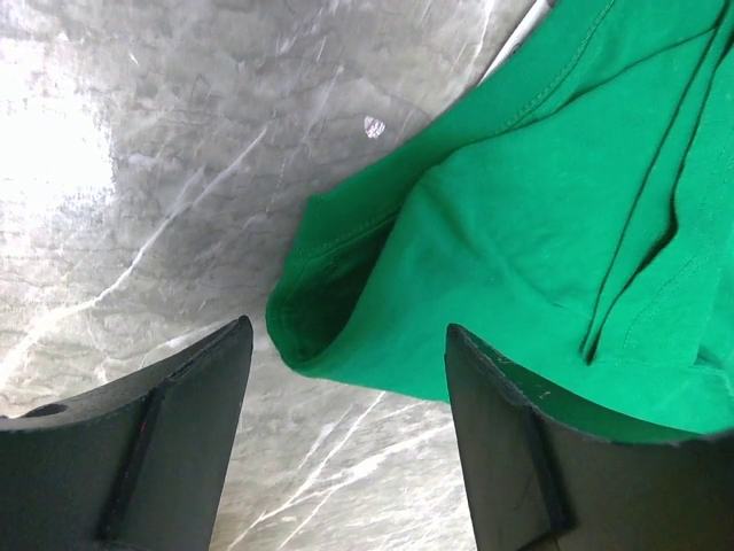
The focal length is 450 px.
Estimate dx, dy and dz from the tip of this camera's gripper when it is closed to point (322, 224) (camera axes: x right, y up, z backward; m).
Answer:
(-0.008, 0.036, -0.002)

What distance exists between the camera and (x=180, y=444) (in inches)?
3.71

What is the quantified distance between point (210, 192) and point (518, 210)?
0.111 m

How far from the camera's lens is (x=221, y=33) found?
116 millimetres

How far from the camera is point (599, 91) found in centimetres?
15.4

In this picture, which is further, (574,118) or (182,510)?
(574,118)

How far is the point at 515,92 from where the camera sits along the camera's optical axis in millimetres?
146

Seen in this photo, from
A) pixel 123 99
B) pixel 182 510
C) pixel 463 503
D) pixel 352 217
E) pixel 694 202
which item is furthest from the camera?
pixel 463 503

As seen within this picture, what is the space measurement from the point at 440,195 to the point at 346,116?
0.134 ft

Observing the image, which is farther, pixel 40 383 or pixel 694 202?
pixel 694 202

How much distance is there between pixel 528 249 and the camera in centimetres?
18.4

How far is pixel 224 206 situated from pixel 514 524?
11.6 centimetres

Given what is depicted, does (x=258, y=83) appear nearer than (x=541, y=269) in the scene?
Yes

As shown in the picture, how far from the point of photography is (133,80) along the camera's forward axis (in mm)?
116

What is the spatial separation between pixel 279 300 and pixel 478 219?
78mm

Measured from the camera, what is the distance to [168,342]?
0.533 feet

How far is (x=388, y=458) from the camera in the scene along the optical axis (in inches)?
9.72

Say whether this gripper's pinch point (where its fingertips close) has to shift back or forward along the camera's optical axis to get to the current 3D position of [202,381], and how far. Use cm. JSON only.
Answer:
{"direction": "back", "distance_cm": 4.4}

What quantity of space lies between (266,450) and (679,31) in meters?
0.235

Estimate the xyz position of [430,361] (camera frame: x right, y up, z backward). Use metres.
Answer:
(0.029, -0.037, -0.202)

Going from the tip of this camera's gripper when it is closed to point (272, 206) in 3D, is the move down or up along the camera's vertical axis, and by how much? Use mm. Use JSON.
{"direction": "up", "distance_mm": 41}

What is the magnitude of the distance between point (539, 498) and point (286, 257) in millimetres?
112

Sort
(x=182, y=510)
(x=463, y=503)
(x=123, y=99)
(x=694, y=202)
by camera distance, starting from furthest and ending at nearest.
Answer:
1. (x=463, y=503)
2. (x=694, y=202)
3. (x=123, y=99)
4. (x=182, y=510)

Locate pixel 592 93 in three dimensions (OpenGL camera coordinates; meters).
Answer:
(0.078, 0.064, -0.154)

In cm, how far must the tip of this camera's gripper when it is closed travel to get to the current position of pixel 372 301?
1.9

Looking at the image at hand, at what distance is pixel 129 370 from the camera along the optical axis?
6.45 inches

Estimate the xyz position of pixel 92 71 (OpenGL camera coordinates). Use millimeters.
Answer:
(-69, 52, -112)
